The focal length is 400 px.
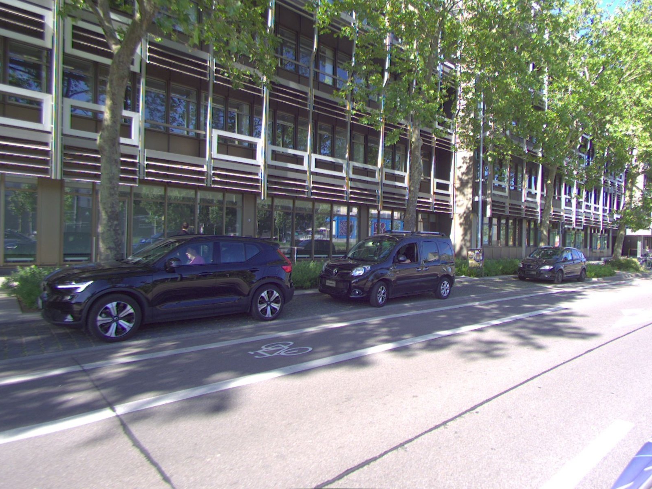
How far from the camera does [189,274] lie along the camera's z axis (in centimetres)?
687

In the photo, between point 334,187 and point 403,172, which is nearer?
point 334,187

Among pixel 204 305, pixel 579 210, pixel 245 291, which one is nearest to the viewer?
pixel 204 305

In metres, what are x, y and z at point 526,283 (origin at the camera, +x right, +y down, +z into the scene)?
(7.94, 1.50, 15.83)

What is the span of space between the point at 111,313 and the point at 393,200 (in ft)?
61.2

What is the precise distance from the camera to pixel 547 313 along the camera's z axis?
912 centimetres

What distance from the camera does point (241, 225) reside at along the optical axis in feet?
60.6

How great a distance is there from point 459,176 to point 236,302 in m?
22.6

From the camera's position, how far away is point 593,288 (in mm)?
15129

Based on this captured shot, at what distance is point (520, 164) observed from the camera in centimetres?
3021

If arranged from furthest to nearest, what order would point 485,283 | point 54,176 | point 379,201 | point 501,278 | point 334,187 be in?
point 379,201 > point 334,187 > point 501,278 > point 485,283 > point 54,176

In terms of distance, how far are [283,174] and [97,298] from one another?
1260cm

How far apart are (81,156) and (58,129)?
1.47 m

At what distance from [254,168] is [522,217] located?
2284 centimetres

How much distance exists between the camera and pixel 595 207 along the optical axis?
3808 centimetres

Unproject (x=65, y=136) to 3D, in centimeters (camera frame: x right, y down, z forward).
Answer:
(-827, -331, 1307)

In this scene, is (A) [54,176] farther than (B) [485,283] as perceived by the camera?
No

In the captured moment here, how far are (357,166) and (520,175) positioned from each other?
15.0 metres

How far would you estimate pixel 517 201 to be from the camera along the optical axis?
27.6m

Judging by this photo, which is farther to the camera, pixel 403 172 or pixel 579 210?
pixel 579 210

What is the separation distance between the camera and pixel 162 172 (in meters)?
15.9

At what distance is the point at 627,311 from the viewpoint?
9370 mm

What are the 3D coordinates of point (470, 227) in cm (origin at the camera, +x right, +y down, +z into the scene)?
(946, -105, 2615)
